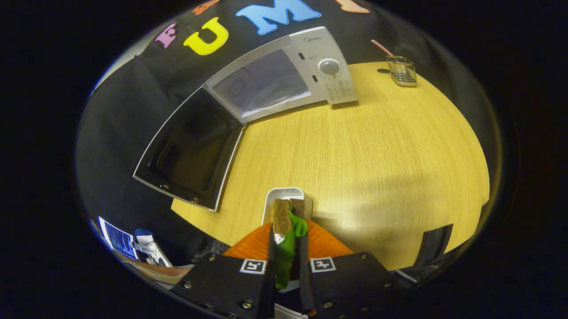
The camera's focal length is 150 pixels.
Operator: The surface at column 187, row 177 — depth?
Robot: Approximately 0.279m.
Operator: Find the depth of the wooden table seen at column 377, row 155.
Robot: Approximately 0.230m.
Operator: closest to cam between the white tray seen at column 284, row 195 and the surface at column 363, row 77?
Robot: The white tray seen at column 284, row 195.
Operator: What's the distance to the surface at column 190, row 167 from the camera position?
Robot: Approximately 0.292m.
Operator: am i right that the food seen at column 285, row 230 is further from camera than the surface at column 276, row 97
Robot: No.
Operator: What's the depth of the surface at column 399, row 228 in this frame?
Robot: Approximately 0.148m.
